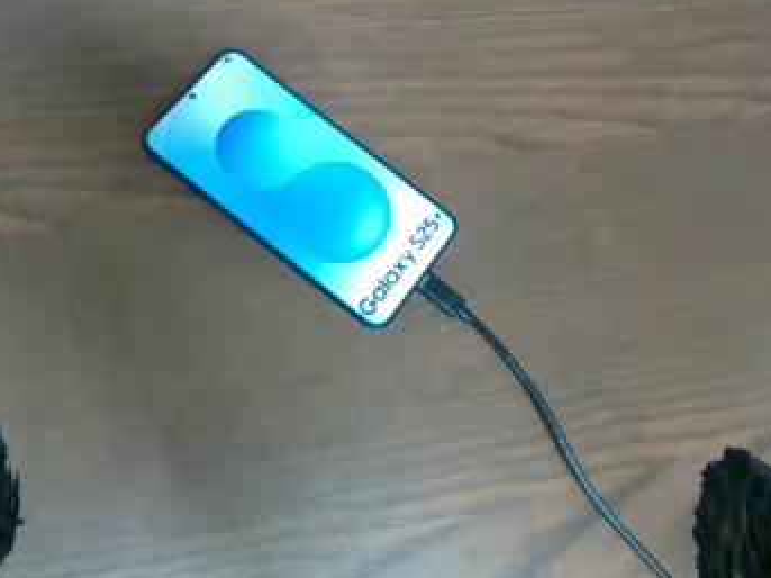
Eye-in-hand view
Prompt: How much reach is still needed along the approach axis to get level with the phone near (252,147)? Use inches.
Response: 11.3 in

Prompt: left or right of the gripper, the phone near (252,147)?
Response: Left

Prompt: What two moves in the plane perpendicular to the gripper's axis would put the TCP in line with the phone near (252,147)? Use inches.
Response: 2.1 in to the left, 2.1 in down

